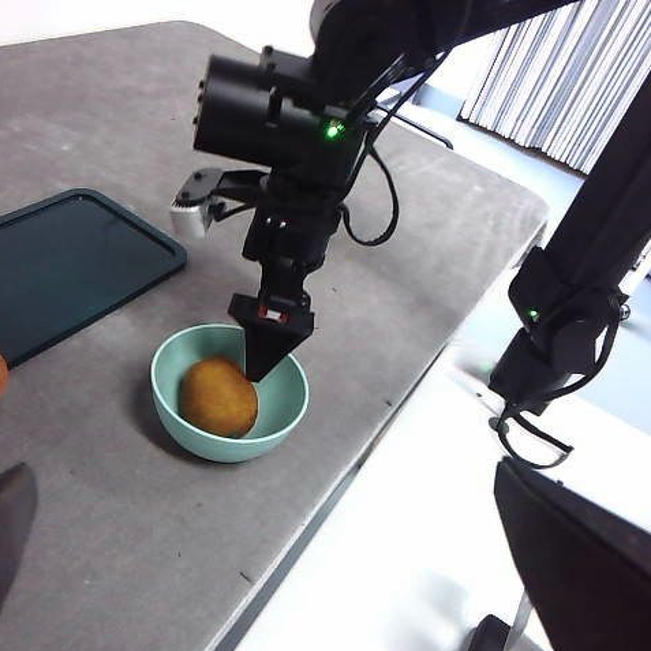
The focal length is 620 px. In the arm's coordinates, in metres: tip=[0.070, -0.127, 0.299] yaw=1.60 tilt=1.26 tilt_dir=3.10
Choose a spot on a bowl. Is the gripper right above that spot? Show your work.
Bowl: pixel (283, 389)
Going straight down, the gripper lands: below the picture
Error right in the picture ≈ 0.062 m
Error up in the picture ≈ 0.278 m
Picture right, in the arm's axes = (cos(yaw), sin(yaw)) = (cos(1.60), sin(1.60)) = (-0.029, 1.000)
Picture up, in the arm's axes = (-sin(yaw), cos(yaw)) = (-1.000, -0.029)
Move = error right * picture right + error up * picture up = 0.062 * (-0.029, 1.000) + 0.278 * (-1.000, -0.029) = (-0.280, 0.054) m
Target = tip + move = (0.070, -0.127) + (-0.280, 0.054) = (-0.210, -0.073) m
Distance to move = sqrt((-0.280)^2 + 0.054^2) = 0.285 m
Lined up (within 0.02 m)? 0.285 >= 0.02, so no
